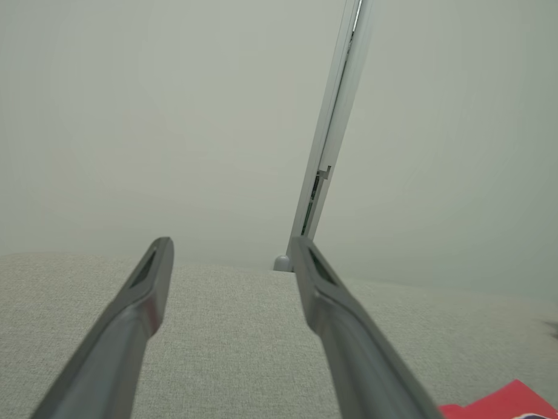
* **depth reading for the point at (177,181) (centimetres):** 70
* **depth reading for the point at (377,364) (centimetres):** 6
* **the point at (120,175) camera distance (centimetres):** 66
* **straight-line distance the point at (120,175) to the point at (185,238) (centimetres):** 22
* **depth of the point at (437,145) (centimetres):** 80
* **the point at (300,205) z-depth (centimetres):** 78
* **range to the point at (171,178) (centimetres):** 69
